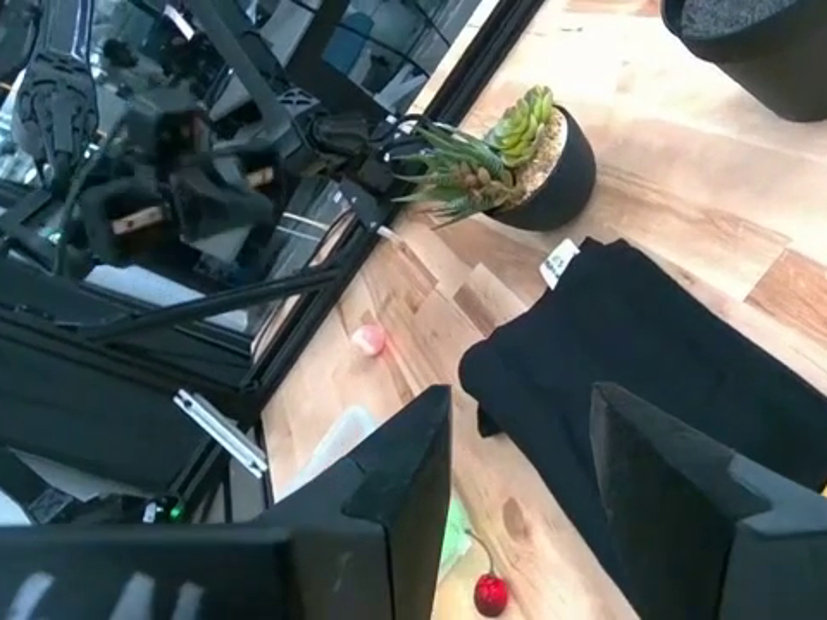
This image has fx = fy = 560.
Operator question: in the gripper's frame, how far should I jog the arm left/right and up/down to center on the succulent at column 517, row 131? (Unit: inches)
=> In the tool frame, pointing the fingers straight at the succulent at column 517, row 131 calls for a shift of 0.8 in right and 1.3 in up.
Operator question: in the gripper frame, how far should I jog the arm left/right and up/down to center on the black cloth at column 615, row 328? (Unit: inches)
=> Move the gripper 3.1 in right and 3.3 in down.
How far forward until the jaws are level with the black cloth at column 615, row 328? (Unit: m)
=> About 0.242 m, forward only.
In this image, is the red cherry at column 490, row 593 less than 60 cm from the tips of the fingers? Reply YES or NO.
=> YES
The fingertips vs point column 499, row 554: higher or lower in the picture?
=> The fingertips are higher in the picture.
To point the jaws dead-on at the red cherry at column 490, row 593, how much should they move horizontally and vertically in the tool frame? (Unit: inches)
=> To line the gripper up with the red cherry at column 490, row 593 in its own frame, it should move 0.1 in left and 9.0 in down.
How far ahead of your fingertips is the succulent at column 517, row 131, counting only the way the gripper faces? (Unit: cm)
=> Estimated 35.4 cm.
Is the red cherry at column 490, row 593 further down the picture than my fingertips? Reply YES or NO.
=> YES.
